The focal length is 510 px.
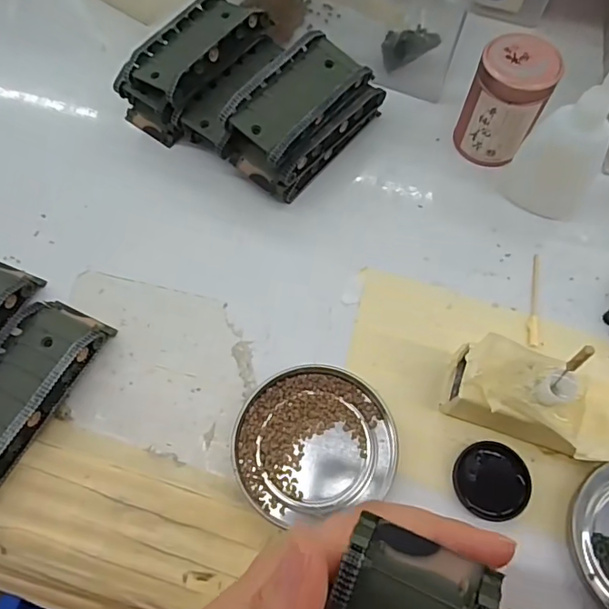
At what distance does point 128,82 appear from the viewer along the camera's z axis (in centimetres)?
32.2

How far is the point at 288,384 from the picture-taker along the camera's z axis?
270 millimetres

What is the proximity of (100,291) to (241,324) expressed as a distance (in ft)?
0.281

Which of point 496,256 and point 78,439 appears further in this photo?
point 496,256

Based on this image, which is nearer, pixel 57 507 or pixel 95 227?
pixel 57 507

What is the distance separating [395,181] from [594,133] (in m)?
0.112

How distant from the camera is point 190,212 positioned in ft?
1.065

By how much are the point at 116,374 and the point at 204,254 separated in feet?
0.282

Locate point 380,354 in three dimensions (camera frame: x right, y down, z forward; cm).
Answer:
(4.2, 2.8, 28.0)

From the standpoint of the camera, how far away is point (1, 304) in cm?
27.3

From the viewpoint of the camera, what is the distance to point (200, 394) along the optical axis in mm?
273

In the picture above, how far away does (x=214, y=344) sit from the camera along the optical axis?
0.284 metres

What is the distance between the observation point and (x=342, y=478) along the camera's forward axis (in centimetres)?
25.4

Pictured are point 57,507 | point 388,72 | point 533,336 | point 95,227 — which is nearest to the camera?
point 57,507

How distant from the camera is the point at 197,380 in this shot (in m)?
0.276

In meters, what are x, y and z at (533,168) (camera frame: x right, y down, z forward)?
(0.132, -0.078, 0.296)

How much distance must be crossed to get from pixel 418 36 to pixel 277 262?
18.0 centimetres

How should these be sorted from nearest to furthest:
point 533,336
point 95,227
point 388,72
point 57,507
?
point 57,507 → point 533,336 → point 95,227 → point 388,72

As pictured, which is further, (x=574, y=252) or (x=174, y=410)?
(x=574, y=252)

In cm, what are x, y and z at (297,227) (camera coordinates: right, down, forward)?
(-0.4, -4.7, 31.6)

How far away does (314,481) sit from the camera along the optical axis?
254mm

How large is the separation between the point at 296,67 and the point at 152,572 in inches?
11.14
